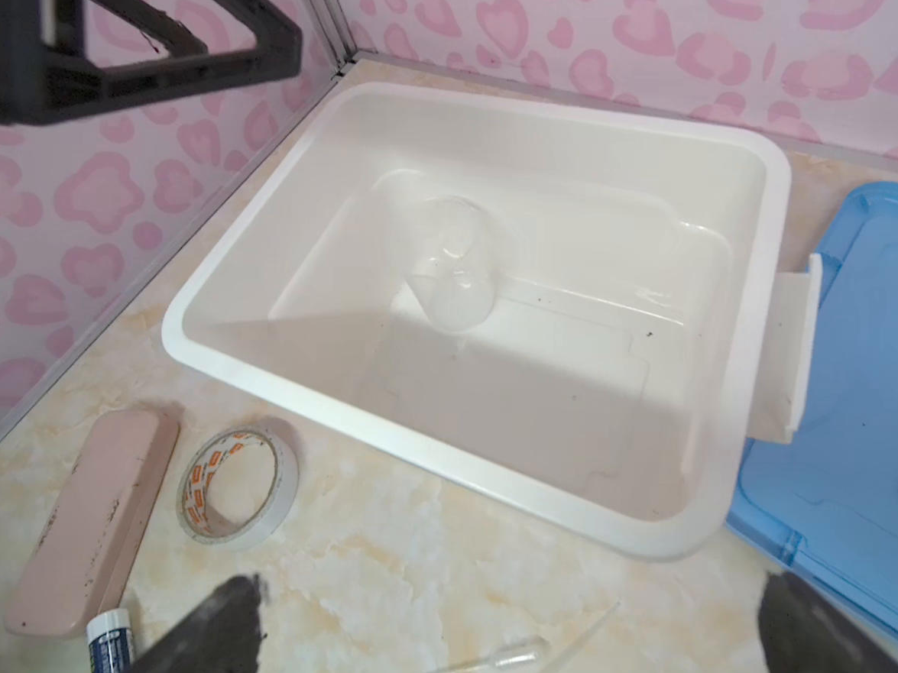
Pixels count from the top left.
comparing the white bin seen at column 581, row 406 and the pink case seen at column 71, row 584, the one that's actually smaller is the pink case.
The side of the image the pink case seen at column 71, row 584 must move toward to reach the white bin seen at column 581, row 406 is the right.
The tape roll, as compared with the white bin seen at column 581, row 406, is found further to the left in the image.
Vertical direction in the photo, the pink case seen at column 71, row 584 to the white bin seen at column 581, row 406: up.
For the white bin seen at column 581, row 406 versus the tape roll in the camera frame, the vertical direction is up.
